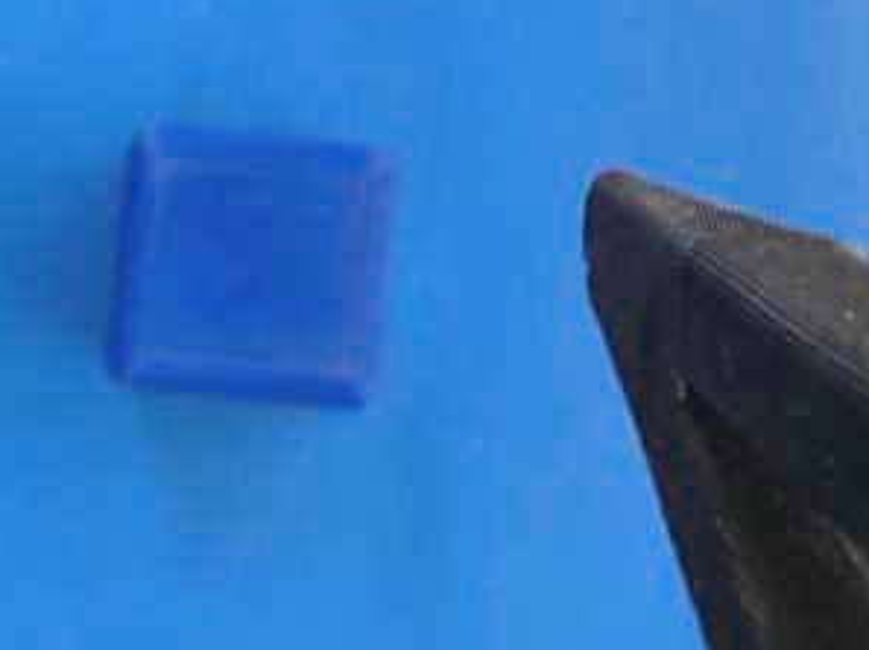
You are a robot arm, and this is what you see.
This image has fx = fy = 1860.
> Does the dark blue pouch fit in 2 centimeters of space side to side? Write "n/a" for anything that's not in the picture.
n/a
